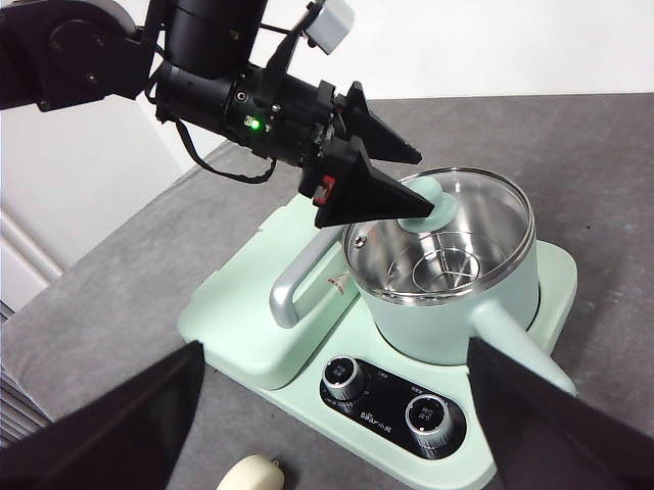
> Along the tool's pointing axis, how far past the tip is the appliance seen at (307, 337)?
10.6 in.
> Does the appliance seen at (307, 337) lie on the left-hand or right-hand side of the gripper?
Left.
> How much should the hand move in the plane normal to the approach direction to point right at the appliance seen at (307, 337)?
1.1 in to the left, then 6.6 in down.
